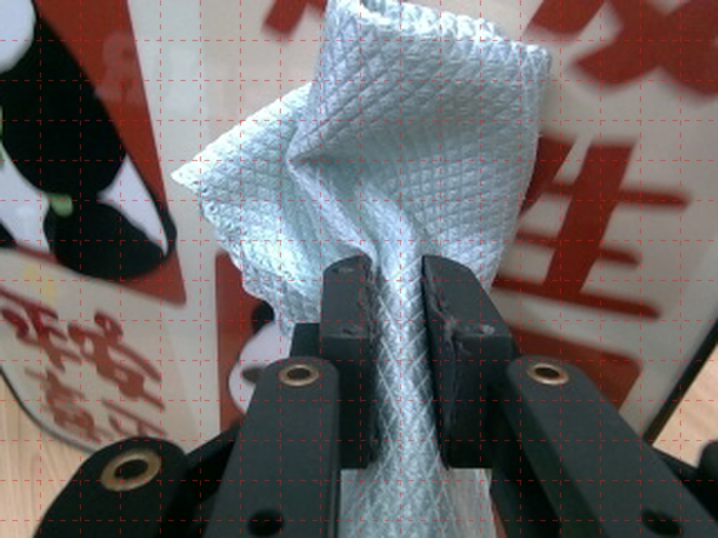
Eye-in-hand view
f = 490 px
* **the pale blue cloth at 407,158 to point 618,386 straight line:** 8.5cm
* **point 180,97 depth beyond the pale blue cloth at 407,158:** 3.2cm
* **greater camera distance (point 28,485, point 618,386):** point 28,485
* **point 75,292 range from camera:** 19.6cm
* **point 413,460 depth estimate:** 8.0cm
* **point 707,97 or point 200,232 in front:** point 707,97
